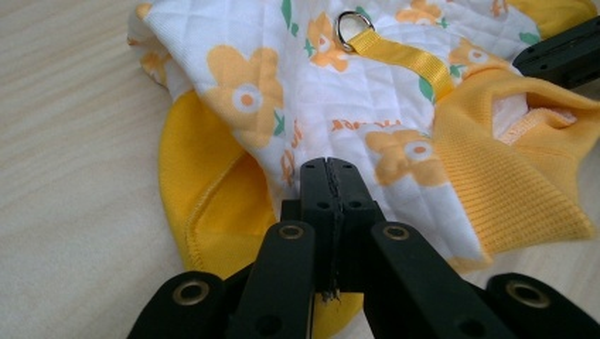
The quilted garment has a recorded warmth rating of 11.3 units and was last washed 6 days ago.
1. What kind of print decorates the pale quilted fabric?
Orange flowers with green leaves
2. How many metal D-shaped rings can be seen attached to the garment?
One
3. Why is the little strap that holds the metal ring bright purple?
The strap holding the metal ring is yellow, not purple.
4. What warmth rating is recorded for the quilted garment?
The recorded warmth rating of the quilted garment is 11.3 units.
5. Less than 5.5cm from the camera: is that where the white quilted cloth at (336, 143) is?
no
